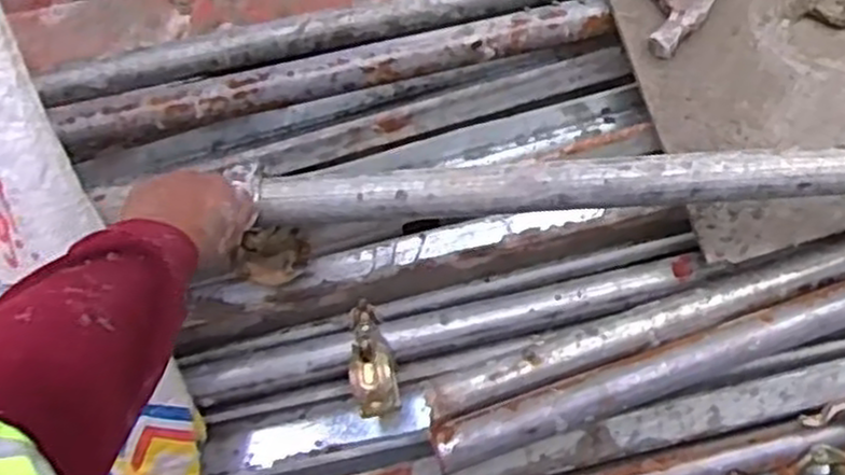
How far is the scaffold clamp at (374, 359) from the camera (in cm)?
88.3
